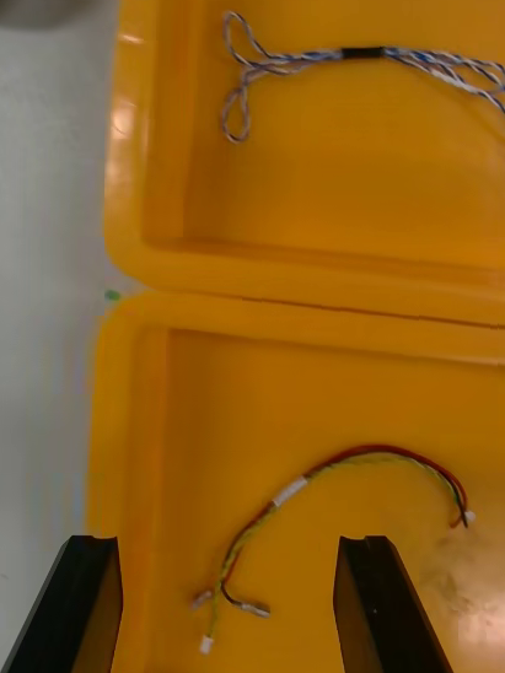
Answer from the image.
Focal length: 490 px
**Question:** At what distance from the camera does the spot at pixel (22,95) appear in mm?
**Answer:** 245 millimetres.

**Question:** depth from camera for the spot at pixel (272,128)
(Unit: mm)
**Answer:** 239 millimetres.

**Question:** Which is further off, the spot at pixel (140,208) or the spot at pixel (66,312)?
**Answer:** The spot at pixel (66,312).

**Question:** Check whether the distance from the camera to the spot at pixel (139,90) is below 80 millimetres.
**Answer:** Nope.

**Question:** Is the spot at pixel (311,324) at less than 100 millimetres from the camera?
**Answer:** Nope.

**Question:** distance the spot at pixel (311,324) and the spot at pixel (139,90)
(Unit: mm)
**Answer:** 112 millimetres.

